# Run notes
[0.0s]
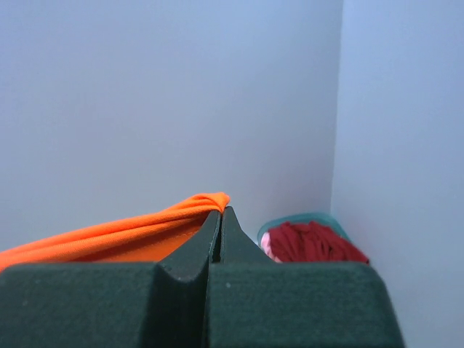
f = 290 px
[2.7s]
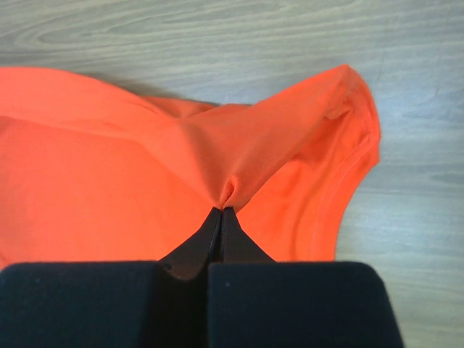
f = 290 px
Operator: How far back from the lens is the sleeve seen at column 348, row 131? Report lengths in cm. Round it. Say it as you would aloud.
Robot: Twenty-seven centimetres
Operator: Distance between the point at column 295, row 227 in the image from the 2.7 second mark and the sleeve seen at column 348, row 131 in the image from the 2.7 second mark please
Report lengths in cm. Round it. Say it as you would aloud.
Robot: Eleven centimetres
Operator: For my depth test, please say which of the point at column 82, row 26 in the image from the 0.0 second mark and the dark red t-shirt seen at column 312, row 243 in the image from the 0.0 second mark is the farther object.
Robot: The dark red t-shirt seen at column 312, row 243 in the image from the 0.0 second mark
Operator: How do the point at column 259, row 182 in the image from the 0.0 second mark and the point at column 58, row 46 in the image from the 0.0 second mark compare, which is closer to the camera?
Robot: The point at column 58, row 46 in the image from the 0.0 second mark
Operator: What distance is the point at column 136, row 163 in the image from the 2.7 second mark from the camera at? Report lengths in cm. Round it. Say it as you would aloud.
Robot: Thirty-four centimetres
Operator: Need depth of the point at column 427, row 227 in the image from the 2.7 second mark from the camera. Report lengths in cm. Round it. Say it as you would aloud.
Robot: Twenty-eight centimetres
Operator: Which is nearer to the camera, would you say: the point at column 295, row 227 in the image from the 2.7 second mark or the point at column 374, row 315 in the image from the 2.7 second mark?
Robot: The point at column 374, row 315 in the image from the 2.7 second mark
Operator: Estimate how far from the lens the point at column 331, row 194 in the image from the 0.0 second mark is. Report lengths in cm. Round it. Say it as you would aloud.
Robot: Eighty-seven centimetres
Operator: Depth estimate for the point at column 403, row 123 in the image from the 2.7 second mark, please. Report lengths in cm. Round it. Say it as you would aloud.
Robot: Twenty-seven centimetres
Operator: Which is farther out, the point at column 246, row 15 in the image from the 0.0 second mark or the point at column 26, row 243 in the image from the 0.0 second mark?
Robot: The point at column 26, row 243 in the image from the 0.0 second mark
